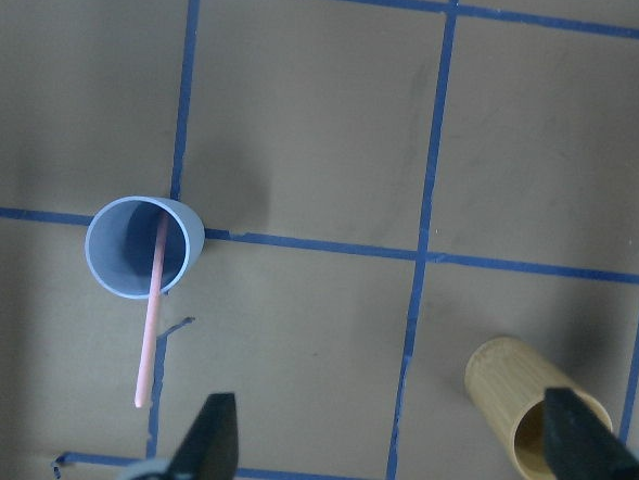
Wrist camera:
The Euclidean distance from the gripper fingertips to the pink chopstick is 28.9 centimeters.
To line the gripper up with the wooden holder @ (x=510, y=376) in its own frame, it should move 12.5 centimeters to the right and 10.6 centimeters down.
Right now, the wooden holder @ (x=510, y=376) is 30.9 centimeters from the gripper tips.
